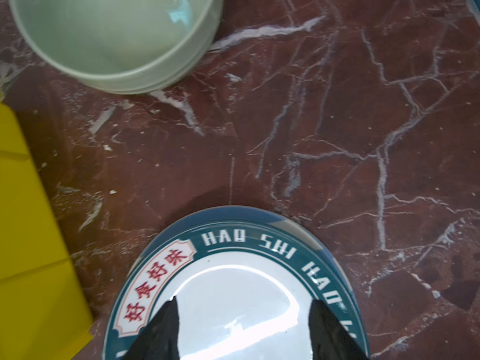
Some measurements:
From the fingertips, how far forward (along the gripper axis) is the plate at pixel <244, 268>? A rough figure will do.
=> 3 in.
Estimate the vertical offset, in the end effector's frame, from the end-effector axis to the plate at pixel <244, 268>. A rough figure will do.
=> Down by 3 in.
